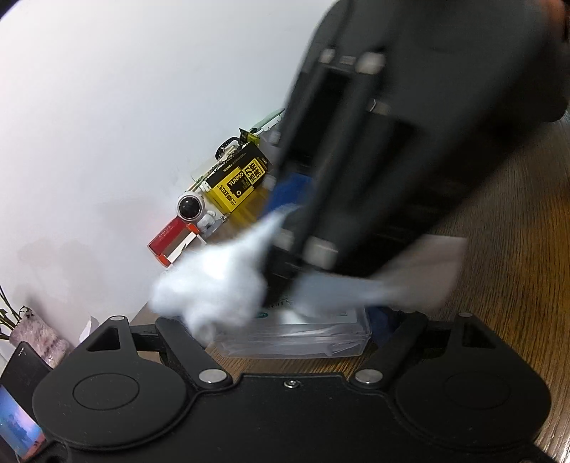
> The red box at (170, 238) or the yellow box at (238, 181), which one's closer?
The red box.
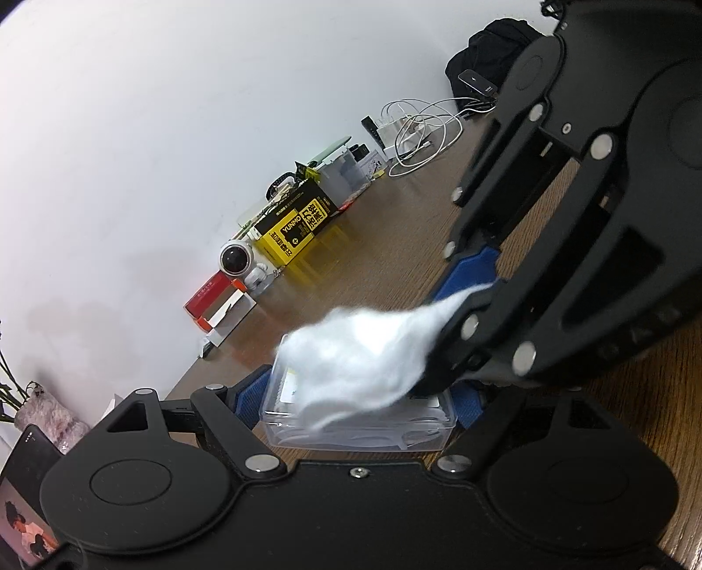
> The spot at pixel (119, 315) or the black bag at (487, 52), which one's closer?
The spot at pixel (119, 315).
